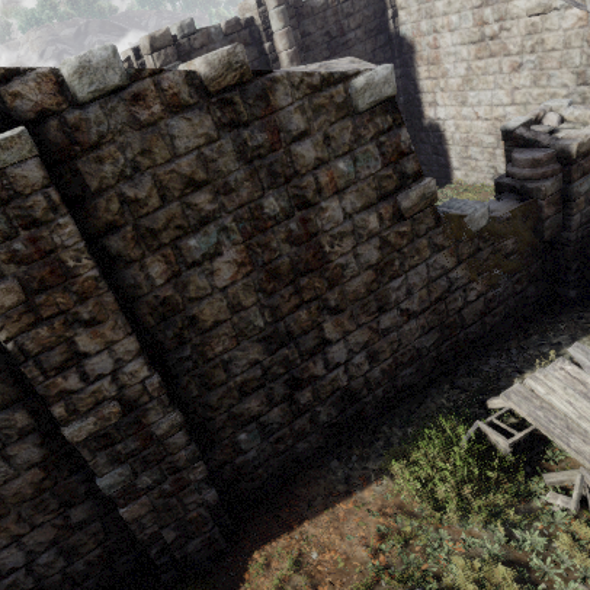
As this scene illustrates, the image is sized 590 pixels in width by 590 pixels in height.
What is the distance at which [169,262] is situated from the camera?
589 cm

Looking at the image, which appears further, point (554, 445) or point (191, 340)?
point (554, 445)

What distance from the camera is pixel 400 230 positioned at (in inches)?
308

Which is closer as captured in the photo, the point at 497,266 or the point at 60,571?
the point at 60,571

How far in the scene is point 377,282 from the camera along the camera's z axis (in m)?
7.94

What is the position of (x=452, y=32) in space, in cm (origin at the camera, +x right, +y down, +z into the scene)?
(492, -839, 1544)

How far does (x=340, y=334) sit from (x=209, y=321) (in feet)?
7.90

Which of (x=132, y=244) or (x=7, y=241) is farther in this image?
(x=132, y=244)

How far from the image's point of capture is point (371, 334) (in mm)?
8278

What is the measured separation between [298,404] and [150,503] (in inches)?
110

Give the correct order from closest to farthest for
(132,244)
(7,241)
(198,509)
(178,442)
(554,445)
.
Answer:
(7,241), (132,244), (178,442), (198,509), (554,445)

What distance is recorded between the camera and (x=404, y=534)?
22.7 feet

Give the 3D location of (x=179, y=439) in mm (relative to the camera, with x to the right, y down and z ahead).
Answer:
(-1639, 2020, 6406)

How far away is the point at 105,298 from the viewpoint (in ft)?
17.0

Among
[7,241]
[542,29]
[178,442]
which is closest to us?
[7,241]

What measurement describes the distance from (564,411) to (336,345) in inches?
130

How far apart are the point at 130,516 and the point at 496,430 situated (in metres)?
5.76

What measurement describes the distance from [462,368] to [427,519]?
3488mm

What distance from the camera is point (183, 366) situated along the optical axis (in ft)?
21.4

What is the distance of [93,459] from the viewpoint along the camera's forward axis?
581cm

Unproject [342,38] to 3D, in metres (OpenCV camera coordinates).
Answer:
(1.56, -8.95, 16.32)

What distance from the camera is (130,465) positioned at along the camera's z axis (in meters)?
6.12

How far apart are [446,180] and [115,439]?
16603 mm
